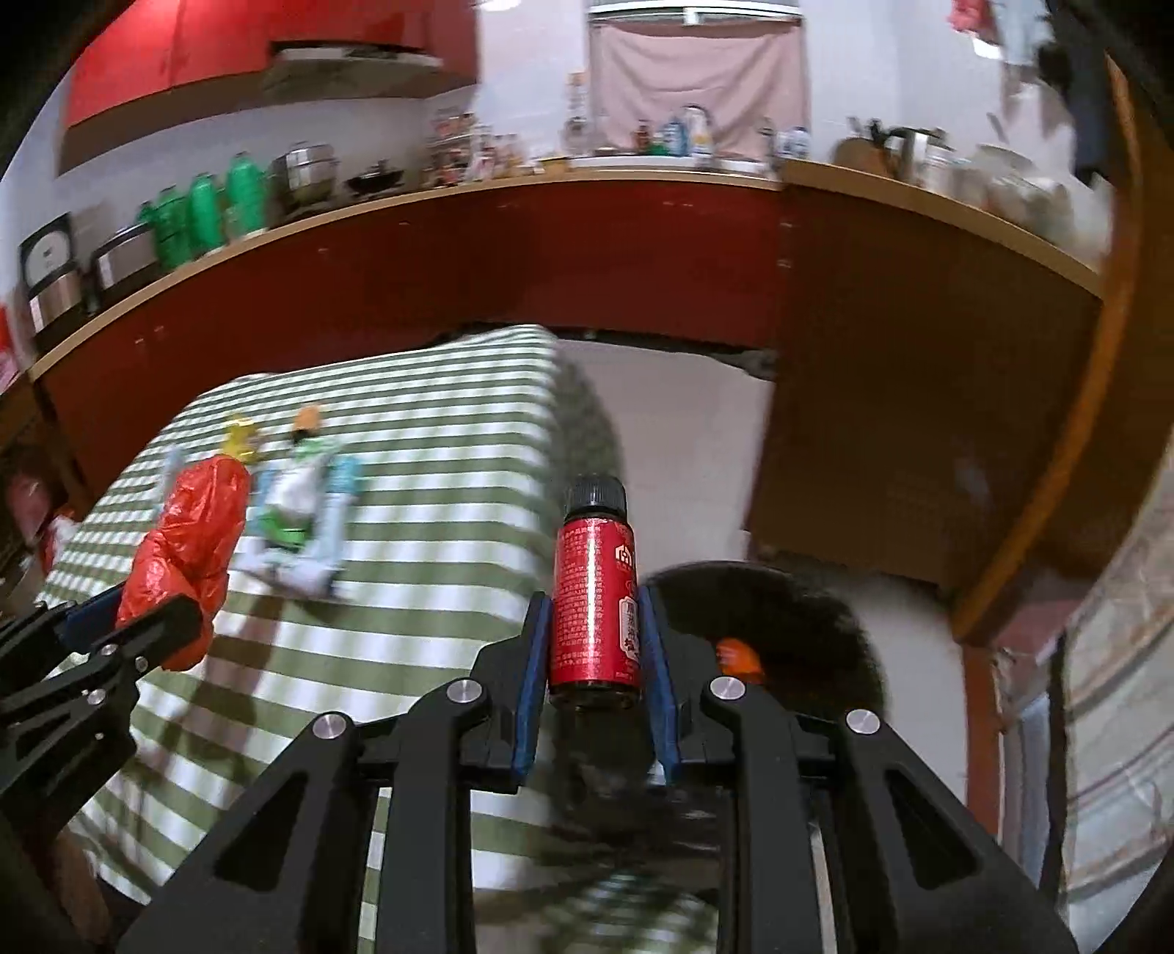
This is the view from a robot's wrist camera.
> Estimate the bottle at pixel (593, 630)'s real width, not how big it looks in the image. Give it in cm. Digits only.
2.1
